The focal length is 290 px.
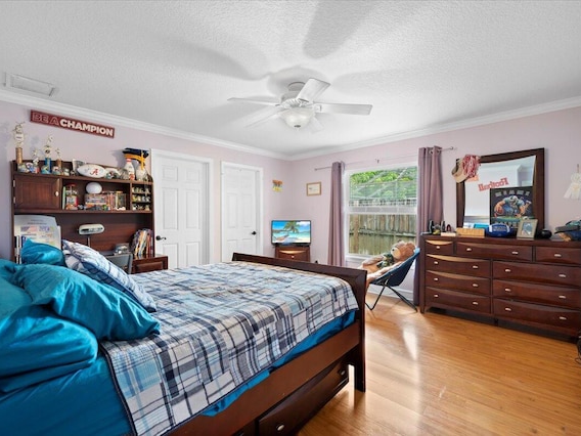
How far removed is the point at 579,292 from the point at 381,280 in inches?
70.0

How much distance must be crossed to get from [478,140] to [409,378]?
3034mm

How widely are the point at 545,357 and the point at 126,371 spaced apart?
10.8ft

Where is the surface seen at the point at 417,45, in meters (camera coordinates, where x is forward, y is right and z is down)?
(2.12, 0.90, -1.22)

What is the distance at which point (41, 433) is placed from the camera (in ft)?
2.59

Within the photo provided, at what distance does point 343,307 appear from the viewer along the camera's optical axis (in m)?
2.02

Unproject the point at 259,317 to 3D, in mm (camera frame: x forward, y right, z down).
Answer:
(1465, -160, 501)

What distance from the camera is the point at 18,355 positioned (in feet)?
2.57

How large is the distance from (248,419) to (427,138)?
13.4 feet

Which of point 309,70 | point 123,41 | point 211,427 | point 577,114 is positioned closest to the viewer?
point 211,427

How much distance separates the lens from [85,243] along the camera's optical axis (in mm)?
3218

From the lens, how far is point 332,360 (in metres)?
1.89

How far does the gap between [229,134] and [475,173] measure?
3314 mm

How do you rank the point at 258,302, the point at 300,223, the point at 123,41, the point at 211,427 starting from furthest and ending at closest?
the point at 300,223 > the point at 123,41 > the point at 258,302 > the point at 211,427

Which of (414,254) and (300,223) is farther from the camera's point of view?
(300,223)

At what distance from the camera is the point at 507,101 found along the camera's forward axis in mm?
3237

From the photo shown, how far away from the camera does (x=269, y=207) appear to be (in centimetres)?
547

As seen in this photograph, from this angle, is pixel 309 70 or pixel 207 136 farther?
pixel 207 136

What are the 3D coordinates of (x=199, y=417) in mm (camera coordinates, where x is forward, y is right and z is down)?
(1136, -359, 783)

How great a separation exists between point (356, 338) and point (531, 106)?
3295 millimetres

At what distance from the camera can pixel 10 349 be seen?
77 cm

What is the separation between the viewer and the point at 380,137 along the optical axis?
4556 millimetres

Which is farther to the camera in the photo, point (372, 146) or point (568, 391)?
point (372, 146)
